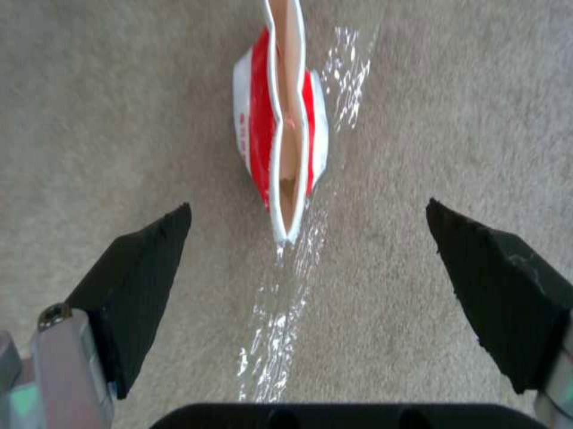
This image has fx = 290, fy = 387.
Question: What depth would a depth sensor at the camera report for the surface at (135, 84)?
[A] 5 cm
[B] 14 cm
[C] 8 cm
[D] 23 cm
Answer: D

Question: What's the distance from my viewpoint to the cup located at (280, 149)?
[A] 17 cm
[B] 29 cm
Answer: A

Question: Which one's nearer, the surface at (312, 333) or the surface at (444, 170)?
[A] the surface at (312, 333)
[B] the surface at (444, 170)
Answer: A

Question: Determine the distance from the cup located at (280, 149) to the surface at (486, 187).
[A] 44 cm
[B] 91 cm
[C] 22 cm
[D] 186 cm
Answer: C

